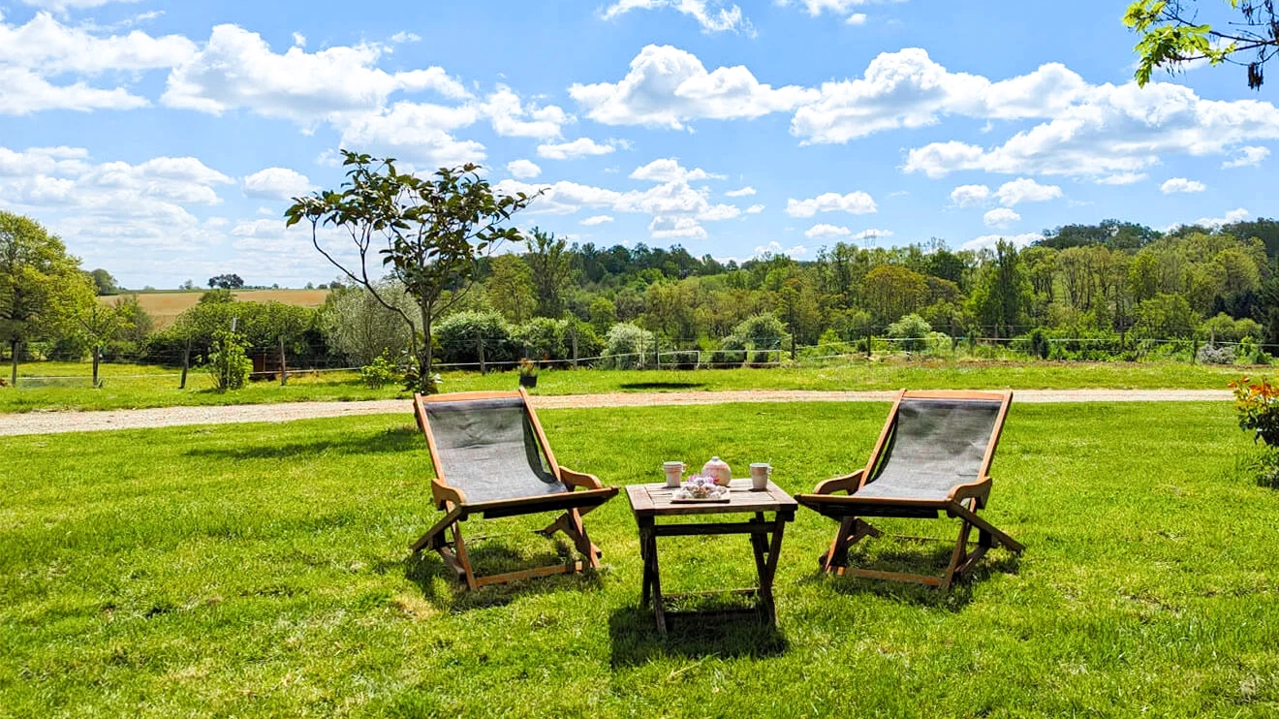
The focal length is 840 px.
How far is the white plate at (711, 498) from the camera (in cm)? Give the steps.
Edges: (670, 497), (731, 494)
Physical size ≈ 30.1 cm
Apparent size = √((731 − 670)² + (497 − 494)²) = 61 px
Distance from the camera = focal length × physical size / apparent size = 840 × 30.1 / 61 = 414.5 cm
